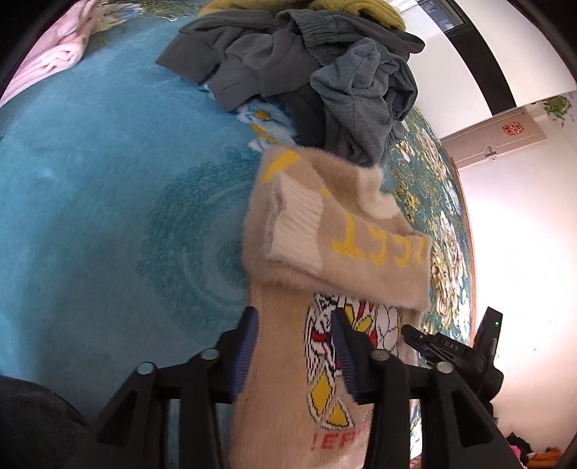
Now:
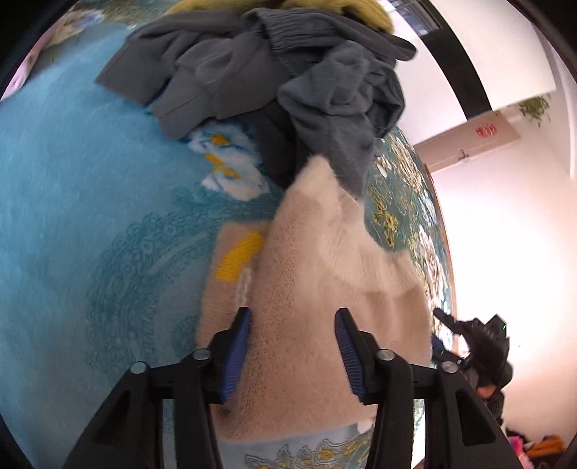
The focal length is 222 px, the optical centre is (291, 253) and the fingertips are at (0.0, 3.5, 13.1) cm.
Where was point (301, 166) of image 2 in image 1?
[329, 137]
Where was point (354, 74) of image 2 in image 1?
[370, 64]
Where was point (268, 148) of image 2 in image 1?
[302, 123]
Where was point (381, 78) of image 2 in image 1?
[394, 68]
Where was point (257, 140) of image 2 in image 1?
[292, 118]
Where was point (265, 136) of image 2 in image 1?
[299, 115]
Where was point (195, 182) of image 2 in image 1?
[243, 143]
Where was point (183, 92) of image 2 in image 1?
[234, 74]
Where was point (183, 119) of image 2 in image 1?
[234, 95]
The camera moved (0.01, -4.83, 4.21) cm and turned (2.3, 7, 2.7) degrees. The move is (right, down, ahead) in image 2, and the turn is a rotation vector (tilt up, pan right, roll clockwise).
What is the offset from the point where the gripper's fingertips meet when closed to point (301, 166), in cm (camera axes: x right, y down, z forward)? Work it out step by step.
Same point in image 1: (329, 137)
Lens distortion: too large to triangulate
Depth ≈ 23.3 cm
Right of the camera ≈ 1.2 cm
Down from the camera ≈ -9.6 cm
From the fingertips = (right, down, depth) - fingertips = (1.2, -9.6, 23.3) - (0.0, 3.5, 13.1) = (1.2, -13.1, 10.2) cm
Between the fingers? no
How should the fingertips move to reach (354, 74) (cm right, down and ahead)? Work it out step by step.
Same point in image 1: (370, 64)
Lens distortion: too large to triangulate
Depth ≈ 13.9 cm
Right of the camera ≈ 5.4 cm
Down from the camera ≈ -15.4 cm
From the fingertips = (right, down, depth) - fingertips = (5.4, -15.4, 13.9) - (0.0, 3.5, 13.1) = (5.4, -18.9, 0.8) cm
Between the fingers? no
